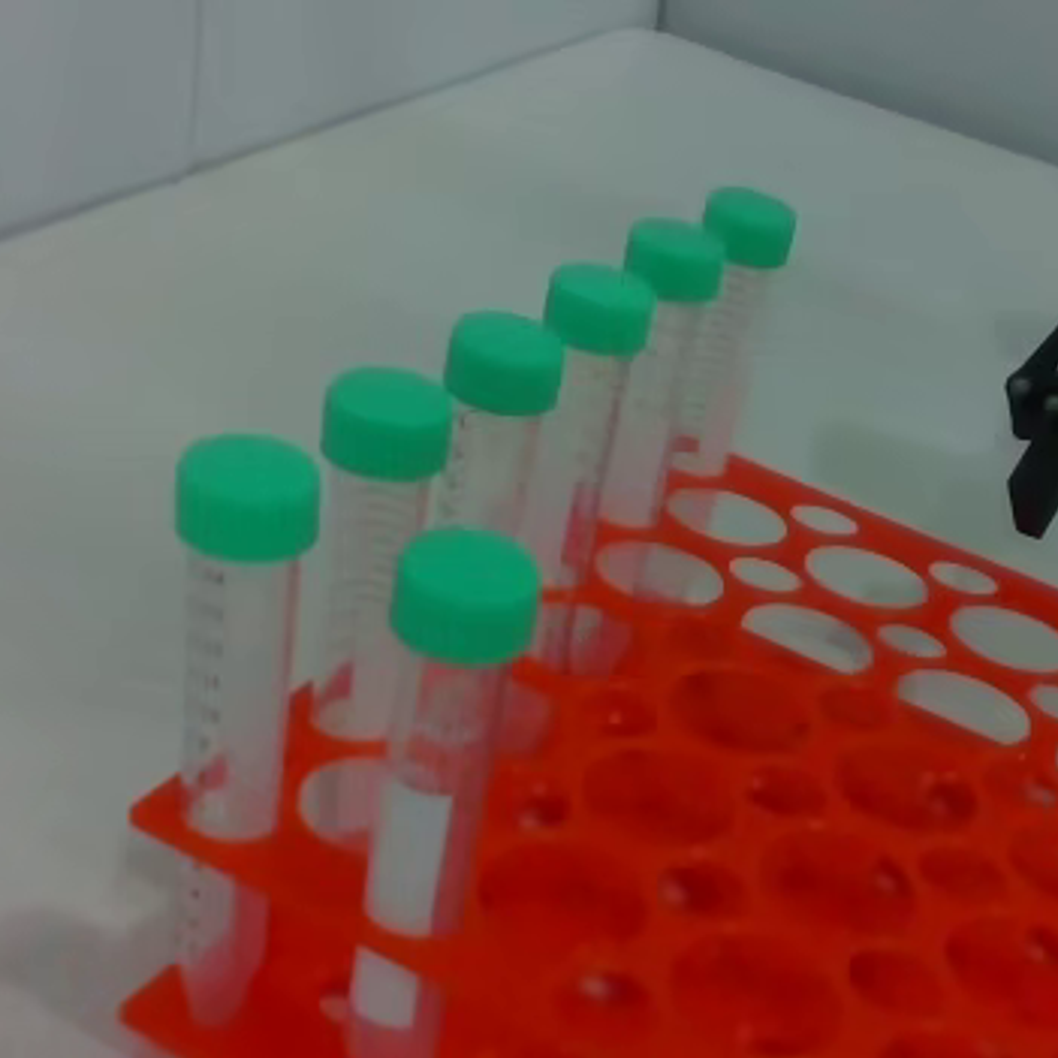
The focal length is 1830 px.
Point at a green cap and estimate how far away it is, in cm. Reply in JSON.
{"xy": [465, 586], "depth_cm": 25.7}
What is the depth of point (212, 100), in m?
0.65
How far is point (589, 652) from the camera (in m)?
0.39
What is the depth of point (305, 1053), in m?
0.32
